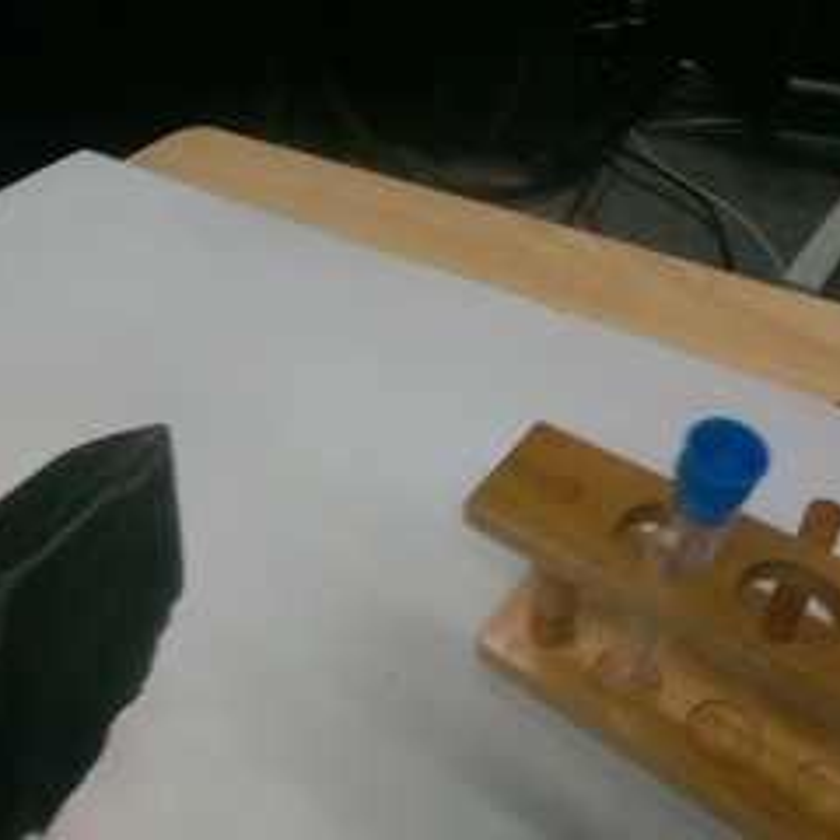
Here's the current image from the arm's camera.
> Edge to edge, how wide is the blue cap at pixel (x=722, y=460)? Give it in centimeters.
Looks like 1.3 centimeters.
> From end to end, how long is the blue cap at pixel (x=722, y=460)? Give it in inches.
Maybe 0.8 inches.
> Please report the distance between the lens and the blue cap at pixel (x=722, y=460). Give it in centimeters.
14.6 centimeters or so.
